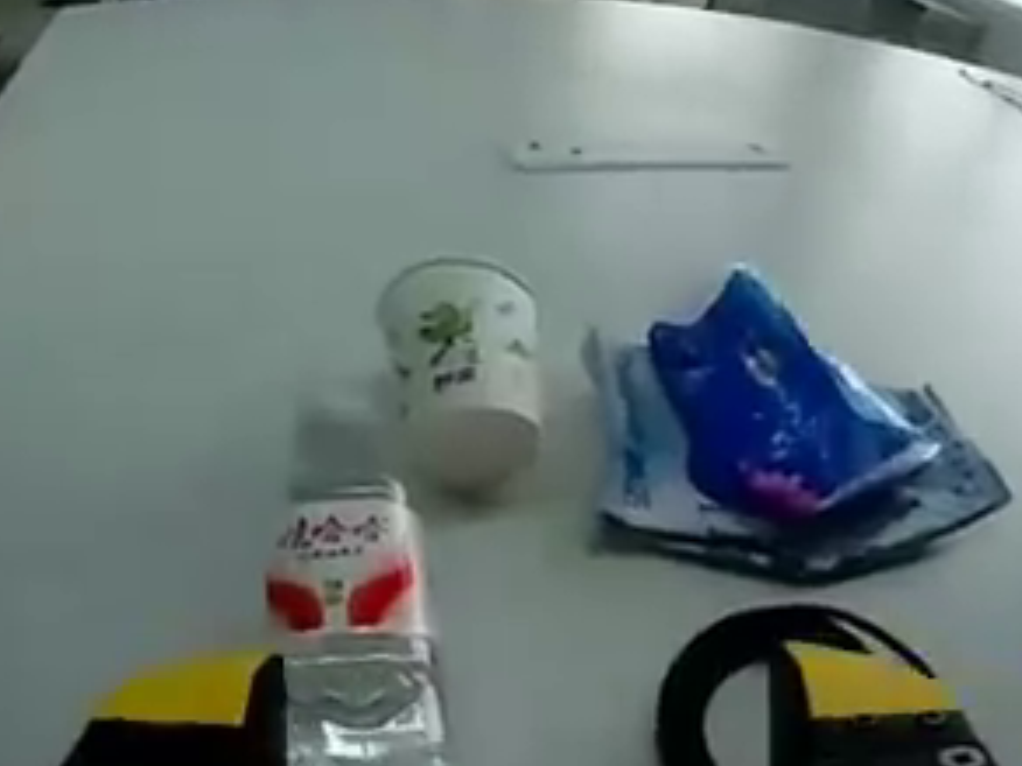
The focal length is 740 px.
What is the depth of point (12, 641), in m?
0.204
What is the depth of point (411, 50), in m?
0.746
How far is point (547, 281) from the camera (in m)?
0.435
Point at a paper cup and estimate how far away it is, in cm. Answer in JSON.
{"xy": [456, 316], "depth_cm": 29.1}
